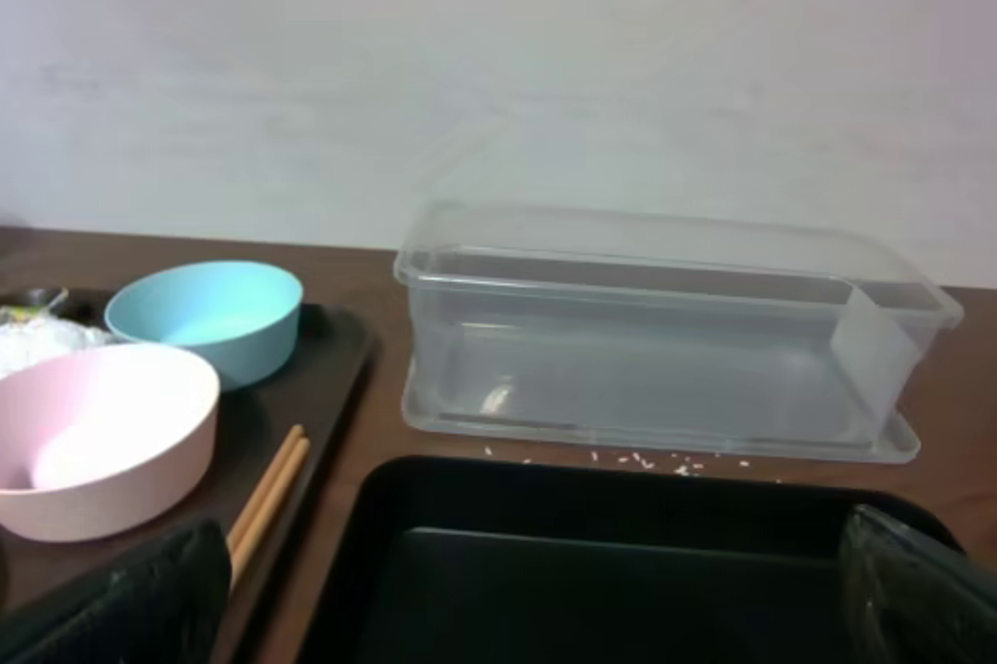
With respect to the black tray near (x=527, y=573), the light blue bowl near (x=214, y=307) is positioned to the left in the frame.
Relative to the black tray near (x=527, y=573), the light blue bowl near (x=214, y=307) in camera depth is farther.
The answer for where the light blue bowl near (x=214, y=307) is vertically in the image relative to the black tray near (x=527, y=573) is up.
